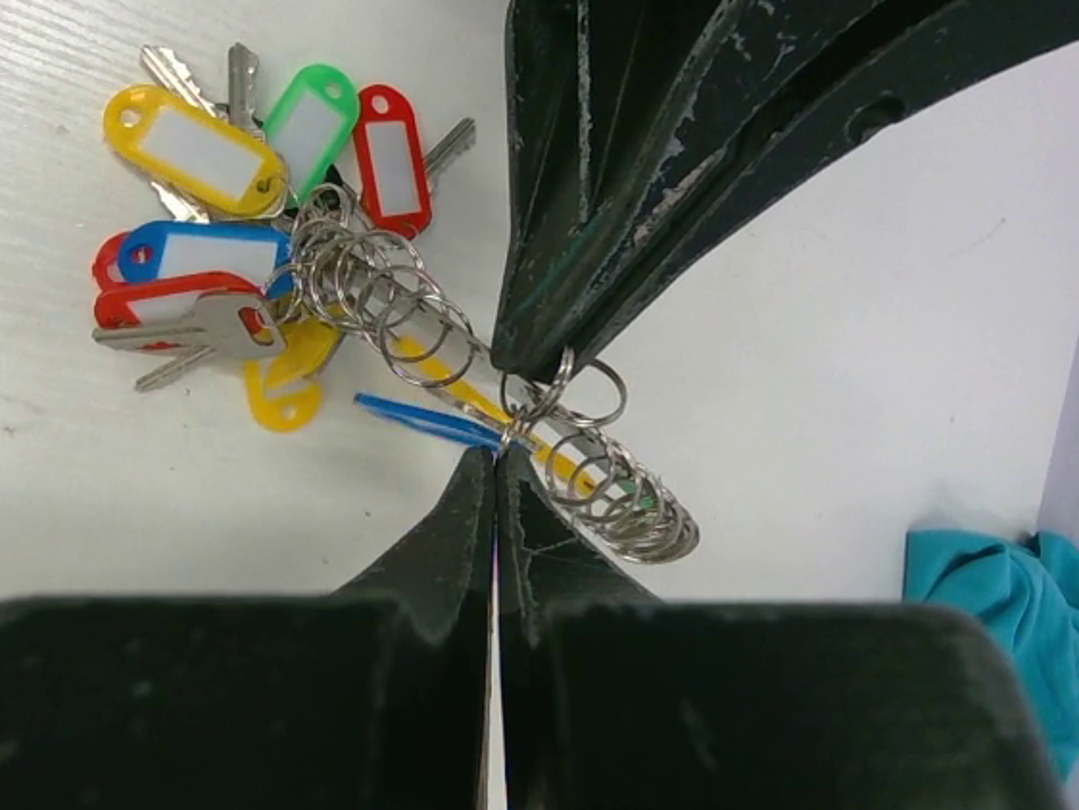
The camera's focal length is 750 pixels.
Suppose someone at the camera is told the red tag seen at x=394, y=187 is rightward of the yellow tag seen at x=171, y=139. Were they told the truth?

yes

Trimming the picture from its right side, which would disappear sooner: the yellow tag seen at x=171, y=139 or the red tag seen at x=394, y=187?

the red tag

